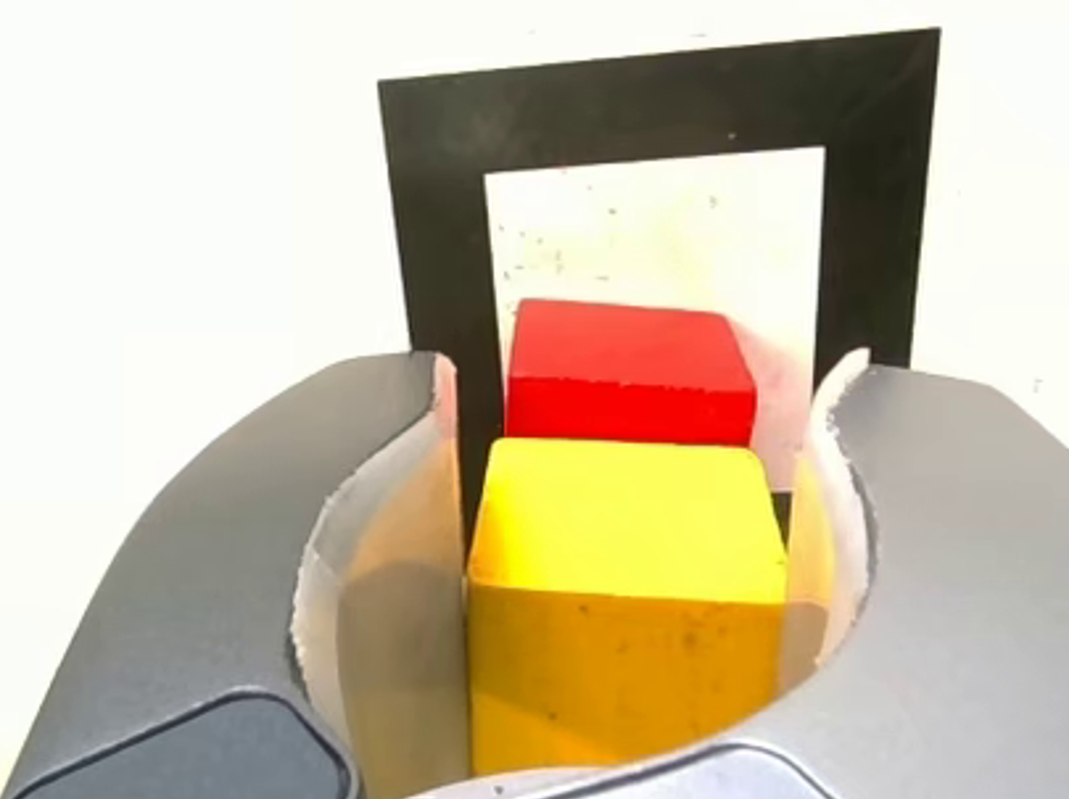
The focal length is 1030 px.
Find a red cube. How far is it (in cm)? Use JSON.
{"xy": [629, 375], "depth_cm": 16.7}
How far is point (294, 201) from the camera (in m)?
0.20
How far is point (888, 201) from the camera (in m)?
0.19
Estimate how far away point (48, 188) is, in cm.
20.2
